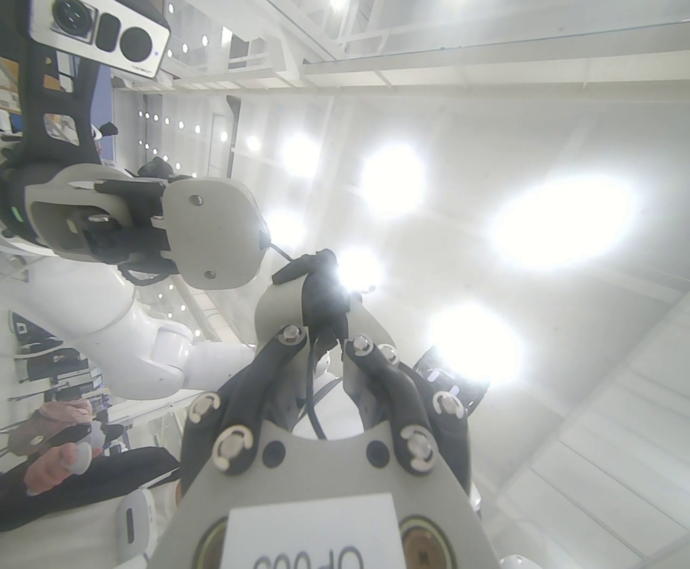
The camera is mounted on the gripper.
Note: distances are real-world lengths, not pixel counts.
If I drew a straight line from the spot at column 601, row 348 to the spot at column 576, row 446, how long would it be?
~5.2 ft
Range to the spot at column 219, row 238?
~0.4 ft
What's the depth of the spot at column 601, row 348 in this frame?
~11.1 ft
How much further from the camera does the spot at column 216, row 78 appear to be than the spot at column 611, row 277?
~7.2 ft
